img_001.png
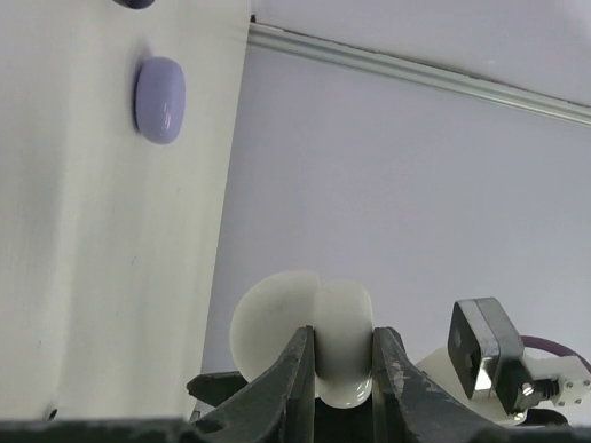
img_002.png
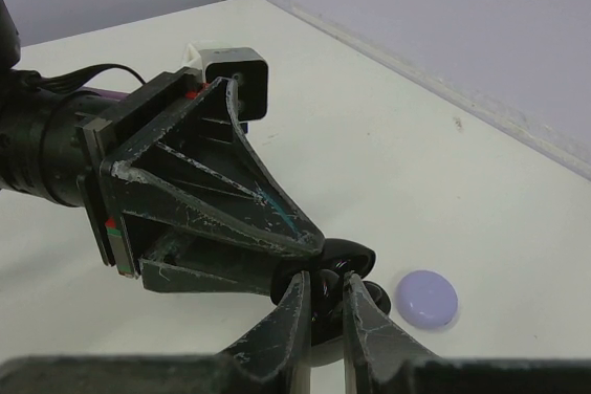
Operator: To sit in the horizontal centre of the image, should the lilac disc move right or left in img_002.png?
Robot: Left
